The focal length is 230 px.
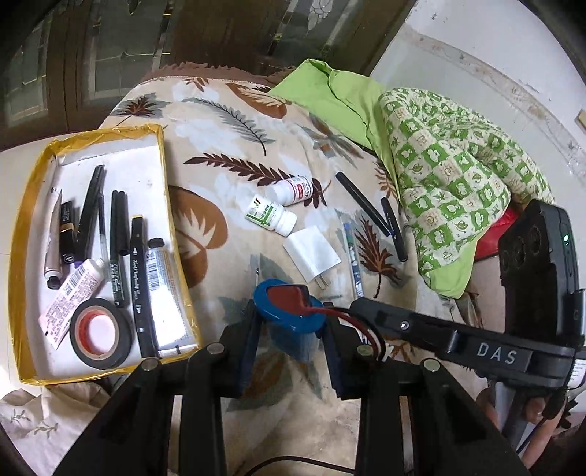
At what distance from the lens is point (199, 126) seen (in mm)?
322

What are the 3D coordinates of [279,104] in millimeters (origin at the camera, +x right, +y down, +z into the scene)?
(-24, -316, 429)

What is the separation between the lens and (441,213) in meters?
0.326

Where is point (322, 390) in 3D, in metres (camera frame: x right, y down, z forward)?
(0.032, 0.144, 0.193)

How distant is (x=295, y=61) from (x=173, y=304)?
1159 millimetres

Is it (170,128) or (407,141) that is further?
(407,141)

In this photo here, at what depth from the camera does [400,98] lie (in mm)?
394

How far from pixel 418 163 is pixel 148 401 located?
1.526 feet

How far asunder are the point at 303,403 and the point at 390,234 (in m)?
0.305

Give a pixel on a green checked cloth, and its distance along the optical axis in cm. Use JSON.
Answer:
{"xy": [458, 183], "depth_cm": 30.8}

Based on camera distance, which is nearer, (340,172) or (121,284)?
(121,284)

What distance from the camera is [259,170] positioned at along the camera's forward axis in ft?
1.046

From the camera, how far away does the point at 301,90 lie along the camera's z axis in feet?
1.589

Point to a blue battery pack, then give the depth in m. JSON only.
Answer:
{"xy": [289, 311], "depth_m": 0.101}

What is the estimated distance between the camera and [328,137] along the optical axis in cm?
44.4

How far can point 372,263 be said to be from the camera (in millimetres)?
313

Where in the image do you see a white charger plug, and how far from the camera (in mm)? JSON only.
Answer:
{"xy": [311, 253], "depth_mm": 249}

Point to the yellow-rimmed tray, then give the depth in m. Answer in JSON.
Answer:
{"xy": [167, 205], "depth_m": 0.186}

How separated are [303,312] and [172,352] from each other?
126 millimetres

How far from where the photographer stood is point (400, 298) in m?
0.296

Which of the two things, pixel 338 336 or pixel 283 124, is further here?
pixel 283 124
